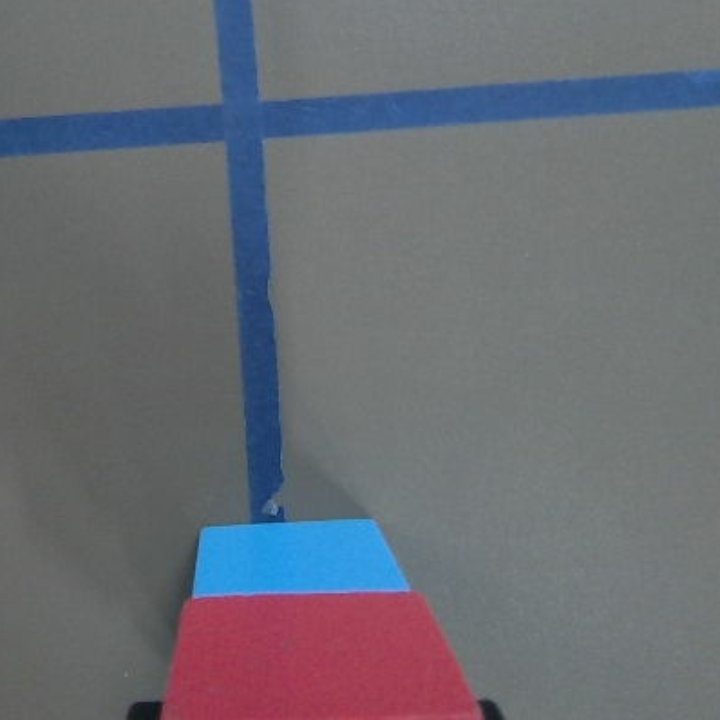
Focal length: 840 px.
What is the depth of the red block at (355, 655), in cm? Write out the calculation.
Actual size ≈ 4.9 cm
Endpoints: (176, 655), (453, 655)
Apparent size = 453 - 176 = 277 px
Depth = focal length · actual size / apparent size = 840 · 4.9 / 277 = 14.9 cm
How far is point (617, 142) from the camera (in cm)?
22.8
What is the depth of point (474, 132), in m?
0.227
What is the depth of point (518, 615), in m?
0.234
